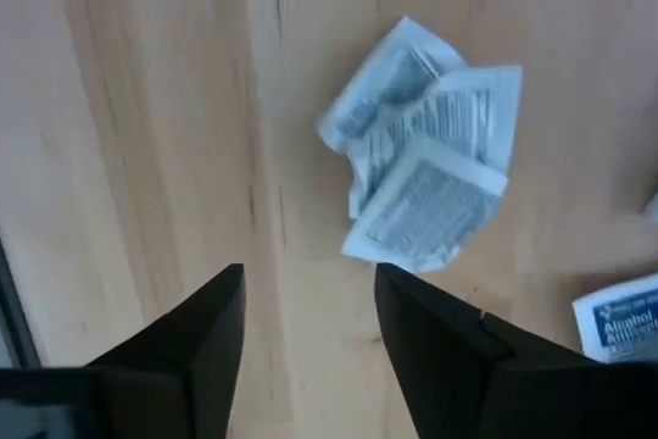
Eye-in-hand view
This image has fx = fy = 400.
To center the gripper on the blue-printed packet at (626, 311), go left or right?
right

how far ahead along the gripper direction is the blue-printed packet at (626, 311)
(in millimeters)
21

